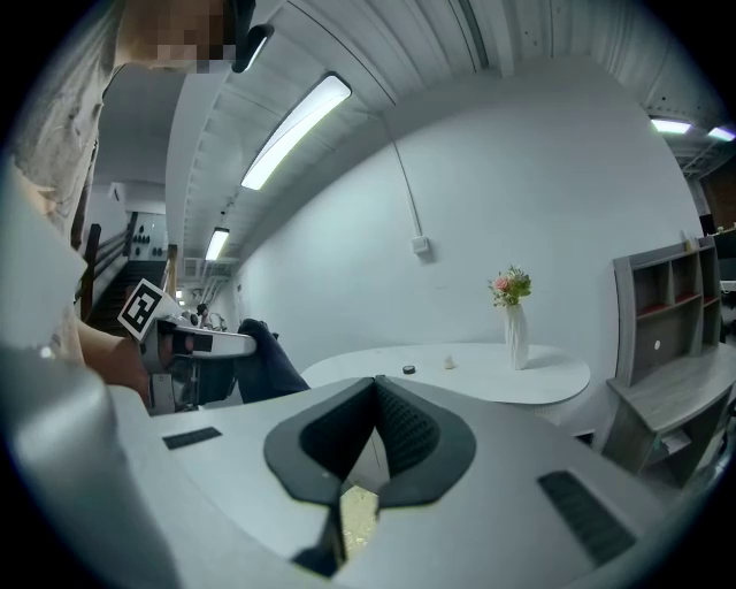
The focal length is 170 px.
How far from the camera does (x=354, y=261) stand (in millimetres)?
1269

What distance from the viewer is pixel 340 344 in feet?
4.554

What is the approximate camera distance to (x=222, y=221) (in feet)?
6.579

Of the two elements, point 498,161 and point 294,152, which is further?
point 294,152

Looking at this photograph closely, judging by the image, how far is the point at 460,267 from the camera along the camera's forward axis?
2.840 feet

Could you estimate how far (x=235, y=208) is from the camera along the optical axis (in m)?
1.885

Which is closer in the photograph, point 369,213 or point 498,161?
point 498,161

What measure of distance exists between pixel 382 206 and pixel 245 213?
2197mm

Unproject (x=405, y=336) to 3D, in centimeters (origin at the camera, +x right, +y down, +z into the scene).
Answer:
(20.8, 26.5, 106.4)

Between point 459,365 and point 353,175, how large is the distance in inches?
58.49

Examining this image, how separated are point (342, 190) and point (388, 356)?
132.2 centimetres

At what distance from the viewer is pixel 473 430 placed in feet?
0.164

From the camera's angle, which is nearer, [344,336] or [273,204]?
[344,336]

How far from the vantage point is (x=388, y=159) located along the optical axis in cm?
107.3

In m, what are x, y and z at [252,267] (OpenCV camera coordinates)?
(-1.968, -0.438, 2.527)

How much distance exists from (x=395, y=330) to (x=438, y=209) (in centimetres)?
78.1

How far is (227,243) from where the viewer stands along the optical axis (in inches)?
105.34
